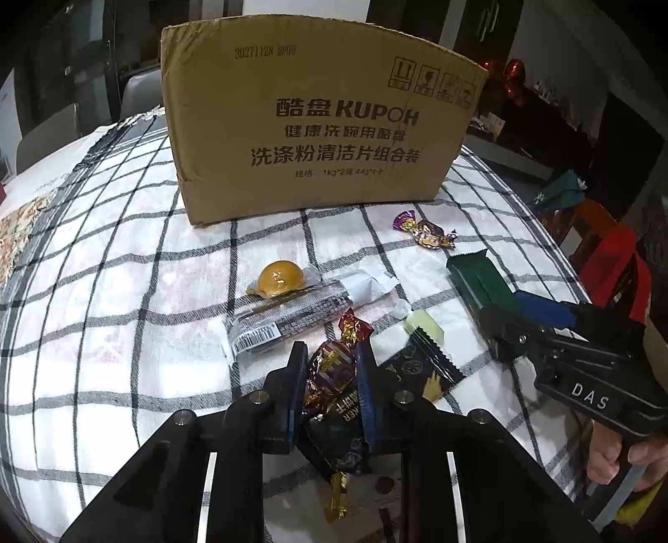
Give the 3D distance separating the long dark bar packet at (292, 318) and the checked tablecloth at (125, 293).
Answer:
123 millimeters
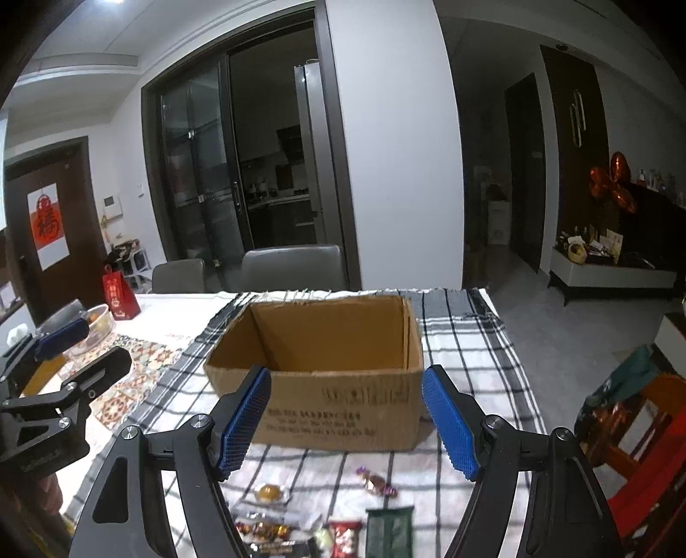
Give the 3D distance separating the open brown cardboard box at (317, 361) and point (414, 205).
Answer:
1118 millimeters
